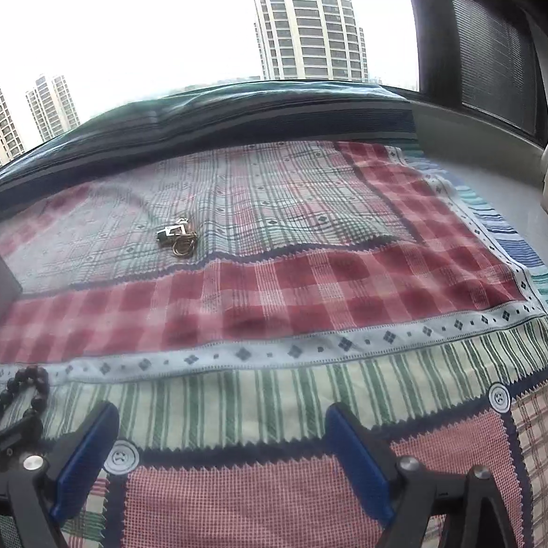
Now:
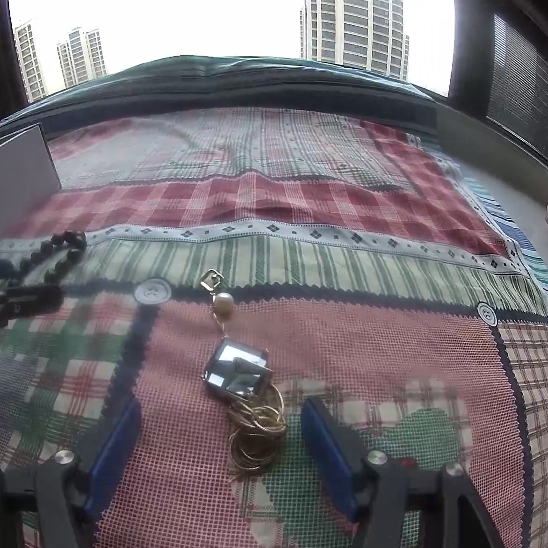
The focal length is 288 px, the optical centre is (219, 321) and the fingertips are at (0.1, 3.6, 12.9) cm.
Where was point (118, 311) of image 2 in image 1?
[90, 483]
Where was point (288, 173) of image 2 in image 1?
[259, 247]
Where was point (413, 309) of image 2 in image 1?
[412, 435]
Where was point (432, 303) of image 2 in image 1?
[436, 416]
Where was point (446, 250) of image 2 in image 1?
[453, 321]
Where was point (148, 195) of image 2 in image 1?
[105, 305]
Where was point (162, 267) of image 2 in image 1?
[126, 423]
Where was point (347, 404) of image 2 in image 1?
out of view
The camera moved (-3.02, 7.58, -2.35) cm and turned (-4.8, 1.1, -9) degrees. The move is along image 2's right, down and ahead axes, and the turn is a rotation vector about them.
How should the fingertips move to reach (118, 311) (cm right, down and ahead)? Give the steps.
Same point in image 1: (90, 483)
Lens distortion: too large to triangulate
Depth by eye: about 16.5 cm
Right of the camera: about -6.0 cm
Down from the camera: about -0.6 cm
Offset = (right, down, depth) - fingertips = (-6.0, -0.6, 16.5) - (0.1, 3.6, 12.9) = (-6.1, -4.2, 3.6) cm
Would closing now pinch that exact spot? no
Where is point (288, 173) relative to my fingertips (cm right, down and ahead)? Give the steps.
Same point in image 1: (259, 247)
Lens distortion: too large to triangulate
Depth by eye: about 26.7 cm
Right of the camera: about 7.2 cm
Down from the camera: about -15.6 cm
Offset = (right, down, depth) - fingertips = (7.2, -15.6, 26.7) - (0.1, 3.6, 12.9) = (7.1, -19.2, 13.8) cm
Would closing now pinch that exact spot? no
